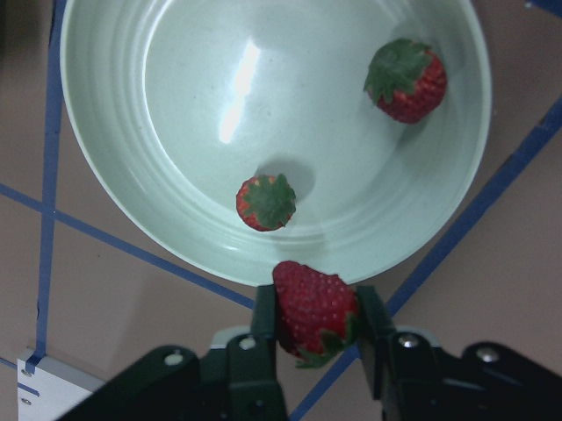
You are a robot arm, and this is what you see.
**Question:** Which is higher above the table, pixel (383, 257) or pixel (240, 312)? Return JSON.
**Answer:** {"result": "pixel (383, 257)"}

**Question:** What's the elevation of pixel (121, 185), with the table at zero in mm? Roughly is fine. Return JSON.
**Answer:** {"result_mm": 23}

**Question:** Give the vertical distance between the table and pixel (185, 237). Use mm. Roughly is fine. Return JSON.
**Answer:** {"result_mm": 20}

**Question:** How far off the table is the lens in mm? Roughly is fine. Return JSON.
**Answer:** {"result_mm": 198}

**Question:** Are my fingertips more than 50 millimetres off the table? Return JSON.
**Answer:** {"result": true}

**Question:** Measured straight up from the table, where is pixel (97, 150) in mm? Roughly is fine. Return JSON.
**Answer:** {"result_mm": 24}

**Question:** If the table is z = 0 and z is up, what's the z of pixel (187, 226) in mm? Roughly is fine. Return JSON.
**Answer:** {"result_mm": 16}

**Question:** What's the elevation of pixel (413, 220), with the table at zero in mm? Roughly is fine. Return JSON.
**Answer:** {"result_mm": 19}

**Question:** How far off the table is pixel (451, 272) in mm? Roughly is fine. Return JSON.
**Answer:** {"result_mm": 0}

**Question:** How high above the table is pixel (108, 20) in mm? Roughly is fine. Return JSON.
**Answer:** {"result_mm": 17}

